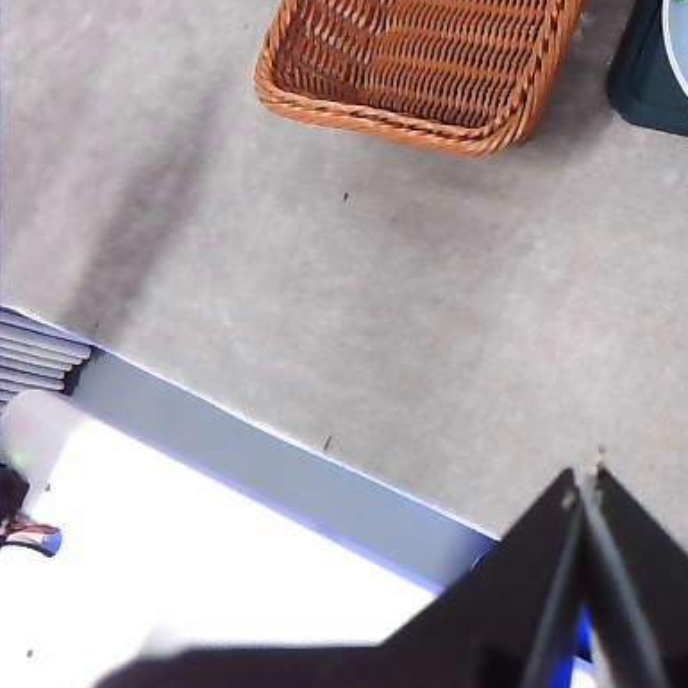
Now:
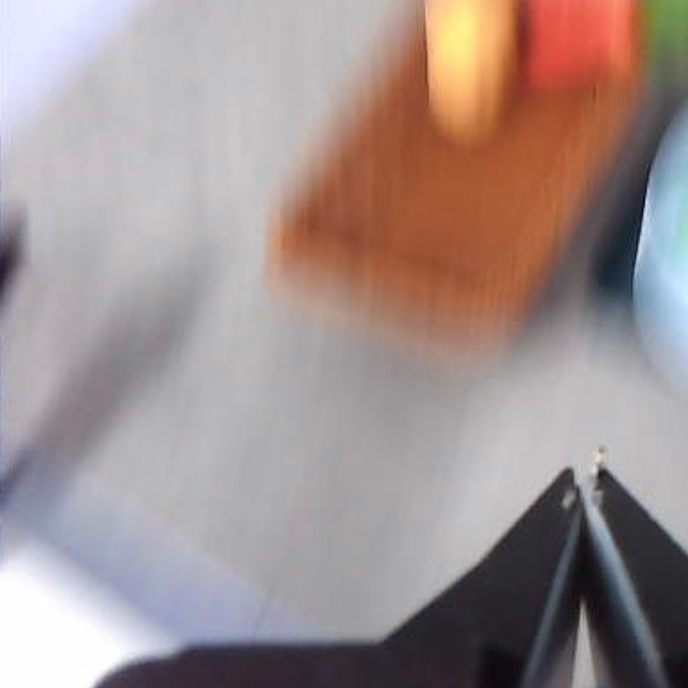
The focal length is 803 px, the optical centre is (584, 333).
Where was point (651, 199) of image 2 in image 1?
out of view
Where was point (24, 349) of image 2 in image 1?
[48, 224]
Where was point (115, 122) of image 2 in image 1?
out of view
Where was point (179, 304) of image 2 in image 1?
[187, 159]
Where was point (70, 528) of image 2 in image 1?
[128, 396]
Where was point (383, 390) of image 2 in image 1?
[405, 227]
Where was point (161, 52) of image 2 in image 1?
out of view
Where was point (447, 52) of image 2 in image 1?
out of view
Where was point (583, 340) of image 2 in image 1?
[610, 148]
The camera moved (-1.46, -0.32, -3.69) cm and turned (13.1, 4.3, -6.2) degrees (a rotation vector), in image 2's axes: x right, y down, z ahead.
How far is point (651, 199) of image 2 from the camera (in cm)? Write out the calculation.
In image 1: out of view, so can't triangulate
Depth ≈ 51.0 cm
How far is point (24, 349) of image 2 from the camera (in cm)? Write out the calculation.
In image 1: (48, 224)
Lens distortion: small
Corrected for the turn = (48, 224) rotated by (-13.1, -4.3, 6.2) degrees = (-30, 344)
Parallax in x = -30 - 24 = -54 px
Pixels from centre = -30 - 584 = -614 px
Depth = (focal length × move right - pixels from centre × move ahead) / parallax = (803 × (-1.46) - (-614) × (-3.69)) / (-54) = (-1172.38 - 2265.66) / (-54) = -3438.04 / (-54) = 63.7 cm
